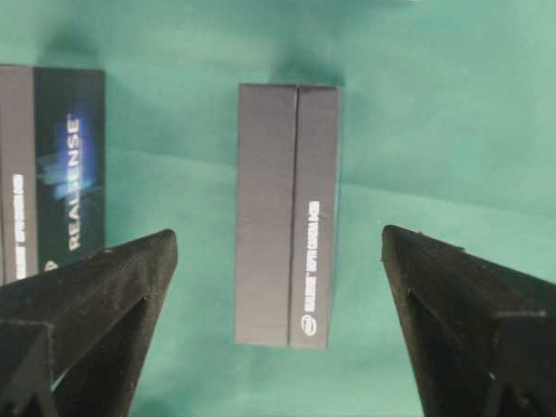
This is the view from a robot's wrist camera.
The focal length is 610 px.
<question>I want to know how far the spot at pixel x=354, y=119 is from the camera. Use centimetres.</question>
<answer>Looks like 39.1 centimetres.</answer>
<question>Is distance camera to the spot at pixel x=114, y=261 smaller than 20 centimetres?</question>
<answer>yes</answer>
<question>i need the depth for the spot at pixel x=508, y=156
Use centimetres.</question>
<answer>38.3 centimetres, roughly.</answer>
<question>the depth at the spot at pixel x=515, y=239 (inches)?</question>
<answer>Depth: 15.5 inches.</answer>
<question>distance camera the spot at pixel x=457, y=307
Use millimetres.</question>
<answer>Somewhere near 110 millimetres.</answer>
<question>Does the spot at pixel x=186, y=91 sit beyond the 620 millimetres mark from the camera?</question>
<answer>no</answer>
